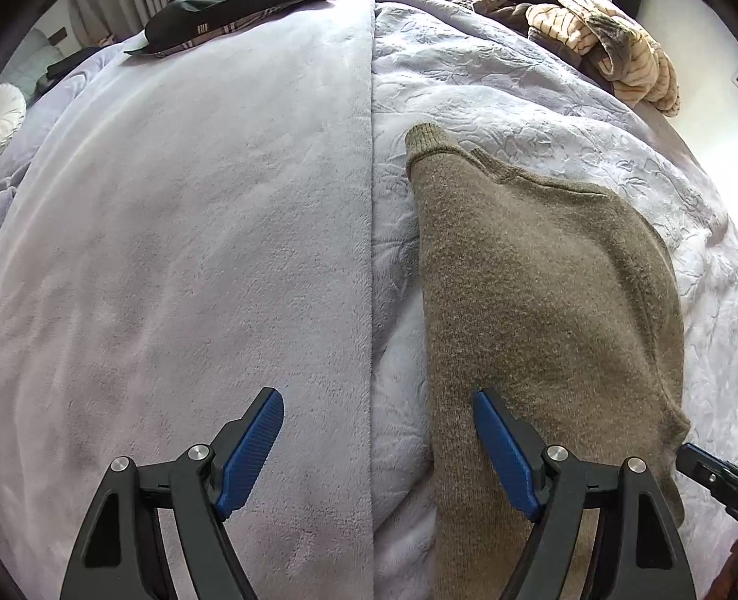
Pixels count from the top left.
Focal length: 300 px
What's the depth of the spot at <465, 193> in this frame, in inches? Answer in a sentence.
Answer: The estimated depth of the spot at <465, 193> from the camera is 6 in.
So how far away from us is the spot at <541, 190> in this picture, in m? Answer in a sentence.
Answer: The spot at <541, 190> lies at roughly 0.16 m from the camera.
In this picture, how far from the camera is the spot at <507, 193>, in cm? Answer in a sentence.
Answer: The spot at <507, 193> appears at a camera distance of 16 cm.
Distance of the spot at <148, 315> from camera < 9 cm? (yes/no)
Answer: No.
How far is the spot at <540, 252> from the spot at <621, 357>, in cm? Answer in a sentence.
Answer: The segment joining the spot at <540, 252> and the spot at <621, 357> has a length of 8 cm.
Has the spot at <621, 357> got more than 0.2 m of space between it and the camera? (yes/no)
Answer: No.
